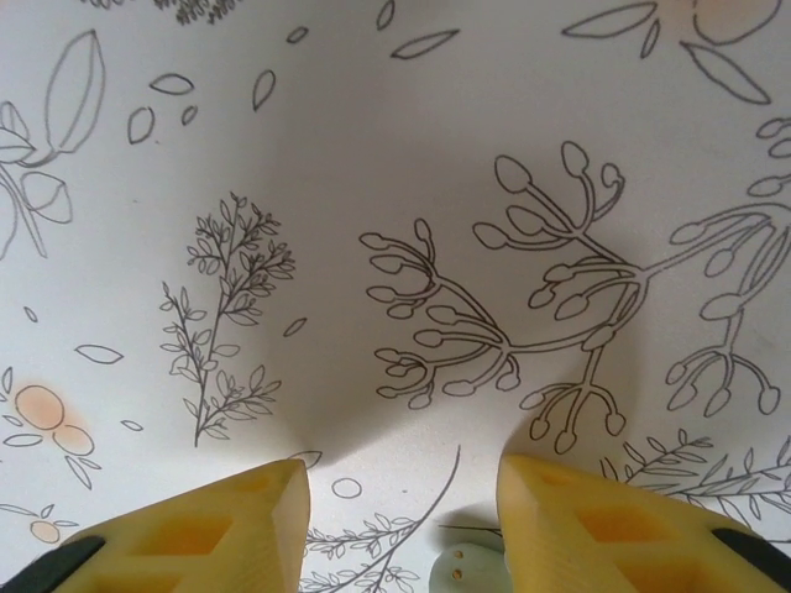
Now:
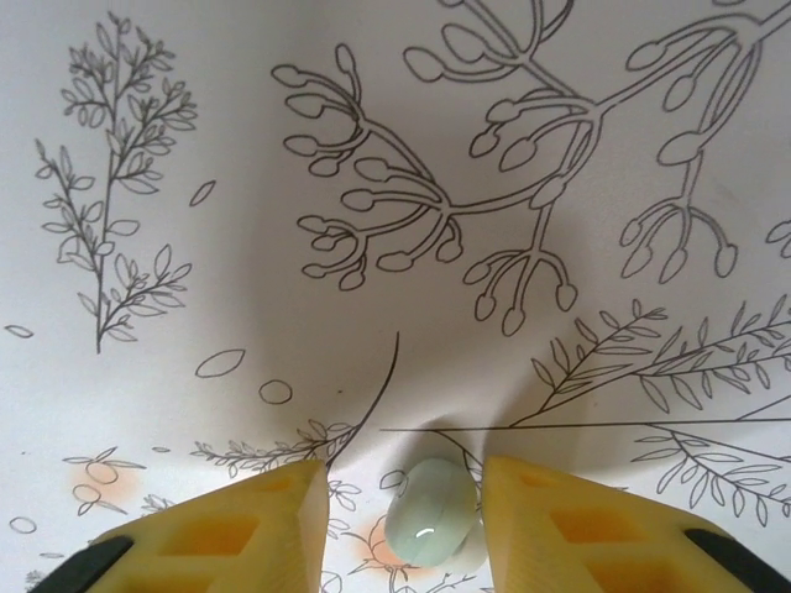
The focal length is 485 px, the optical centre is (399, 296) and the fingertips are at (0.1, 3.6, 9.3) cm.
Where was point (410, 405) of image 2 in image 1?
[468, 507]
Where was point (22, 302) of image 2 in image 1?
[137, 403]
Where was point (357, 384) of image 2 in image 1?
[420, 486]
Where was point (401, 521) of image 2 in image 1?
out of view
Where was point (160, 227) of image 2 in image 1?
[256, 351]
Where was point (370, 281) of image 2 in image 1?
[436, 402]
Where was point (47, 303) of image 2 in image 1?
[157, 405]
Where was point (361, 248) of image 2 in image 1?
[429, 376]
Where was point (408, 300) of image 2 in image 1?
[469, 420]
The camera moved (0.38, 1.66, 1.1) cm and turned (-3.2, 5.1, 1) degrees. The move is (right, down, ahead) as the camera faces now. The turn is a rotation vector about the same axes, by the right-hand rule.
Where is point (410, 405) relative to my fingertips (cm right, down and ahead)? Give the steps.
Match in image 1: (468, 507)
Lens distortion: small
Corrected for the turn = (468, 507) rotated by (3.2, -5.1, -1) degrees = (427, 473)
Disparity in y = 473 - 405 = 68 px
Pixels from centre = 473 - 296 = 177 px
Depth = (focal length · move down - pixels from centre · move ahead) / disparity = (485 · 1.66 - 177 · 1.1) / 68 = (805.1 - 194.7) / 68 = 610.4 / 68 = 9.0 cm
Right of the camera = (x - centre x) · depth / focal length = (410 - 399) · 9.0 / 485 = 0.2 cm
Down from the camera = (y - centre y) · depth / focal length = (405 - 296) · 9.0 / 485 = 2.0 cm
Offset = (right, down, depth) - fingertips = (0.2, 2.0, 9.0) - (0.1, 3.6, 9.3) = (0.1, -1.6, -0.3) cm
Between the fingers? maybe
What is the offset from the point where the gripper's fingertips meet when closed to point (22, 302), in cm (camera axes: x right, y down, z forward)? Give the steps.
Match in image 1: (137, 403)
Lens distortion: small
Corrected for the turn = (137, 403) rotated by (3.2, -5.1, -1) degrees = (83, 385)
Disparity in y = 385 - 302 = 83 px
Pixels from centre = 385 - 296 = 89 px
Depth = (focal length · move down - pixels from centre · move ahead) / disparity = (485 · 1.66 - 89 · 1.1) / 83 = (805.1 - 97.9) / 83 = 707.2 / 83 = 8.5 cm
Right of the camera = (x - centre x) · depth / focal length = (22 - 399) · 8.5 / 485 = -6.6 cm
Down from the camera = (y - centre y) · depth / focal length = (302 - 296) · 8.5 / 485 = 0.1 cm
Offset = (right, down, depth) - fingertips = (-6.6, 0.1, 8.5) - (0.1, 3.6, 9.3) = (-6.7, -3.5, -0.8) cm
Between the fingers? no
